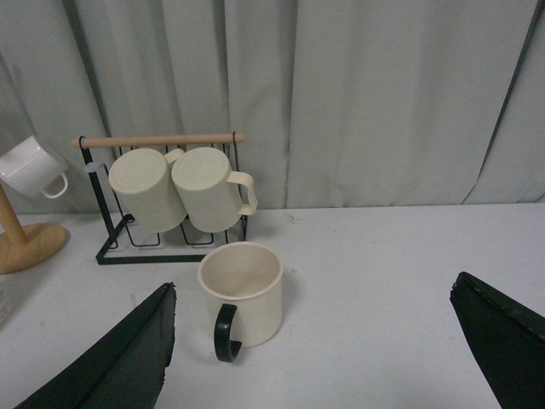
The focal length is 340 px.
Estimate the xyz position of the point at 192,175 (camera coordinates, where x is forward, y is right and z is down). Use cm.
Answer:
(42.3, -10.0, -4.1)

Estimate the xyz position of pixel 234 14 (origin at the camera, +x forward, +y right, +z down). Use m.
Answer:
(0.429, -0.049, -0.247)

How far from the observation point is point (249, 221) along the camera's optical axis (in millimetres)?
607

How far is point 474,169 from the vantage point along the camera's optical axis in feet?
1.888

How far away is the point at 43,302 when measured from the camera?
454 mm

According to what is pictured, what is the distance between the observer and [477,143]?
21.41 inches

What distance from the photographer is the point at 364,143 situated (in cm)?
54.5

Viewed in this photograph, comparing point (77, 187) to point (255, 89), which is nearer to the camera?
point (255, 89)

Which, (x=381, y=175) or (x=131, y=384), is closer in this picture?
(x=131, y=384)

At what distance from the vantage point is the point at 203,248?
537mm

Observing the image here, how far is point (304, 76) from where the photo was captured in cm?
47.8

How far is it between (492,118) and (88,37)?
24.08 inches

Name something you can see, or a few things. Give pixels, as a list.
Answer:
- cup (244,290)

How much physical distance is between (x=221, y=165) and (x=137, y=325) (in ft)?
1.177

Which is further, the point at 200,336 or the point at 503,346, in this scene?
the point at 200,336

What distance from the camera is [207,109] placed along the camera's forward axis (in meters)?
0.510

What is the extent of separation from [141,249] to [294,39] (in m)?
0.390

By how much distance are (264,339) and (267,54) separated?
1.230 feet
